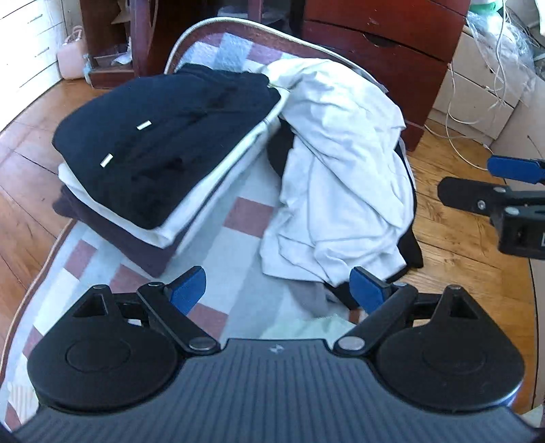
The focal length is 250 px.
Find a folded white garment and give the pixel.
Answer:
(204,201)

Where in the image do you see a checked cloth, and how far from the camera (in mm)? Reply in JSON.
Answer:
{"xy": [238, 218], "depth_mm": 457}

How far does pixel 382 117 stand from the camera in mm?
448

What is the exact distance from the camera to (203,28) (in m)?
0.402

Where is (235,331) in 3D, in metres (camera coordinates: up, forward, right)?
(-0.156, 0.348, -0.064)

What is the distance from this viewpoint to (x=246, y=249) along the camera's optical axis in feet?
1.389

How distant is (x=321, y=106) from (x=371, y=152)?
12.8 centimetres

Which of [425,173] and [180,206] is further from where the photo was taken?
[425,173]

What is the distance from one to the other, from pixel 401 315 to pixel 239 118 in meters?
0.387

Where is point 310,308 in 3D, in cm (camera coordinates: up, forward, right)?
(-12.8, 37.3, 4.9)

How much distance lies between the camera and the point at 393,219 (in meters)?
0.382

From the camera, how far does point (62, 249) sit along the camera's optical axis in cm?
37.4

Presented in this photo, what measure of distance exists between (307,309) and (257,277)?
0.308 feet

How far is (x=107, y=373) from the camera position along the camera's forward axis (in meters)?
0.044

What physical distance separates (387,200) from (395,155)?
0.114m

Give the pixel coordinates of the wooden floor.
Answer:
[459, 238]

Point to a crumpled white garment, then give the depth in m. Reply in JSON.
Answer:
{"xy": [340, 163], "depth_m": 0.400}

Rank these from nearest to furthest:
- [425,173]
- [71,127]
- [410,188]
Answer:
1. [71,127]
2. [410,188]
3. [425,173]

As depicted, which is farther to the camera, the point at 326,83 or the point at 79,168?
the point at 326,83

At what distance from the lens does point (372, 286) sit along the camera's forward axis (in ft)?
0.376

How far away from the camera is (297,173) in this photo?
43.5 centimetres
